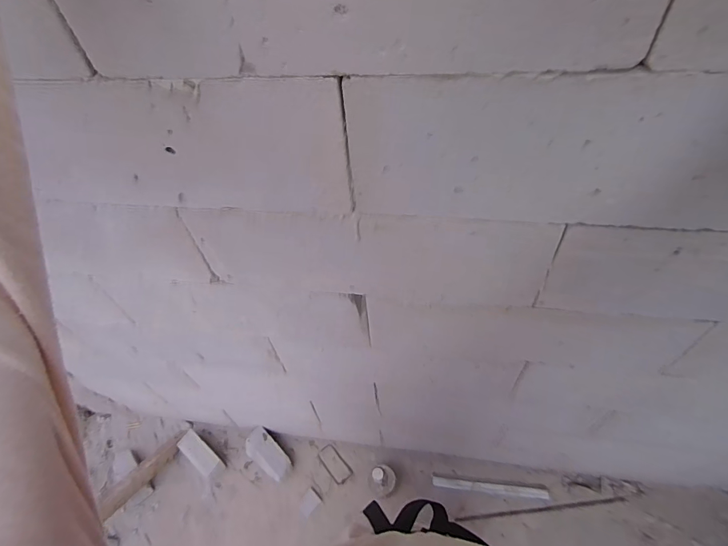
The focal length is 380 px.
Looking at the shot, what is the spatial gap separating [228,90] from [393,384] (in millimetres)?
817

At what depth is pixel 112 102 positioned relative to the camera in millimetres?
480

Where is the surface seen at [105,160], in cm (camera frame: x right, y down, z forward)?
(-37.9, -16.5, 55.6)

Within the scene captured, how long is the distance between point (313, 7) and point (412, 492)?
1533 millimetres

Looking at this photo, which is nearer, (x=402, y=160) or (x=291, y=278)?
(x=402, y=160)

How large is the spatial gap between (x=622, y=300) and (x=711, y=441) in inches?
29.74

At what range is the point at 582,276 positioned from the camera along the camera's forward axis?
0.591m

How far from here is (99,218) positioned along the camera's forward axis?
2.166ft

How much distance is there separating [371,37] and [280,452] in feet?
4.822

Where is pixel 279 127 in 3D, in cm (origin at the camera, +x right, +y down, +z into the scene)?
(-10.5, -18.1, 47.2)

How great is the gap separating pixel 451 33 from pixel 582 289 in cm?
44.2

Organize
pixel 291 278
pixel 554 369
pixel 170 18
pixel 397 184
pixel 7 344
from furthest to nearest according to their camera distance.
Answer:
1. pixel 554 369
2. pixel 291 278
3. pixel 397 184
4. pixel 170 18
5. pixel 7 344

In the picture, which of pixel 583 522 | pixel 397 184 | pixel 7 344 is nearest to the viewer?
pixel 7 344

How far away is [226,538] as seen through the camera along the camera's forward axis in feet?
4.438

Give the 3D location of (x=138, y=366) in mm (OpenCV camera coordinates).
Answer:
(-694, 289, 1169)

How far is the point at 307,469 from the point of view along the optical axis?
1.496 meters

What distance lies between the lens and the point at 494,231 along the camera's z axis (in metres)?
0.555

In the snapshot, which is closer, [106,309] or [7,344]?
[7,344]

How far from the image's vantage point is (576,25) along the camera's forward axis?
13.76 inches

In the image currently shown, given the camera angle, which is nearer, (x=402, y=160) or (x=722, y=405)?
(x=402, y=160)

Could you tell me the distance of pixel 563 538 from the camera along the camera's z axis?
1.284 meters

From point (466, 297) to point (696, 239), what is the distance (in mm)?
327

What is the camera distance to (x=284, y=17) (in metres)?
0.381
